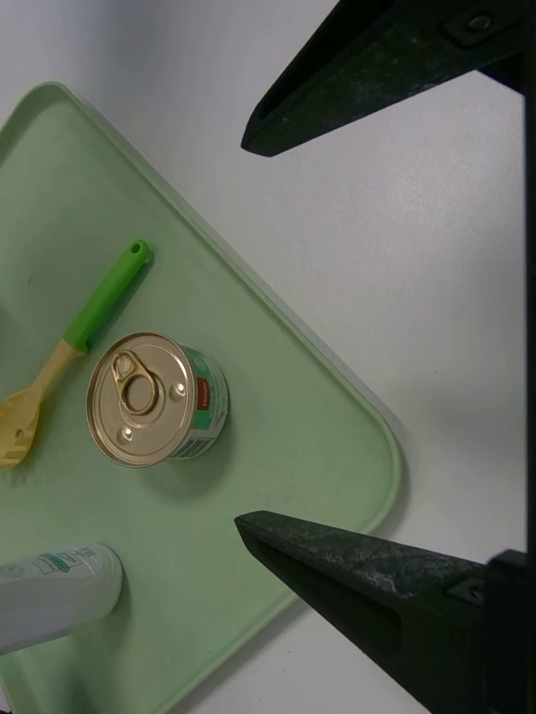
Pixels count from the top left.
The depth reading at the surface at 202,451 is 247mm.
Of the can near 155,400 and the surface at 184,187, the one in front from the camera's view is the can near 155,400.
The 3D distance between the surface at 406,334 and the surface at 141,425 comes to 132mm.
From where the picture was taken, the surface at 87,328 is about 287mm away.
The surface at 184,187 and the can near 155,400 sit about 137mm from each other.
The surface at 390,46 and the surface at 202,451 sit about 201mm from each other.
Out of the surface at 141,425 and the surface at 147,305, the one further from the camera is the surface at 147,305.
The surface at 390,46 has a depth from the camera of 82mm.
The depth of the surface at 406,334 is 218mm.
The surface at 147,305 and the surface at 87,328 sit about 39mm from each other.
